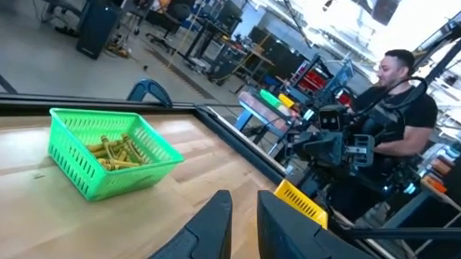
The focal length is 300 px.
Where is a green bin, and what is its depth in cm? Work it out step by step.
Position in the image: (79, 126)
Opposite edges: (49, 152), (182, 160)
Apparent size = sqrt((182 - 49)^2 + (160 - 152)^2) = 133 px
Physical size: about 16.7 cm
Distance from the camera = focal length * physical size / apparent size = 300 * 16.7 / 133 = 37.7 cm
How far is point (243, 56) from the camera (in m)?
4.623
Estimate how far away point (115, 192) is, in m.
0.365
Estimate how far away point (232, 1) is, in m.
4.498
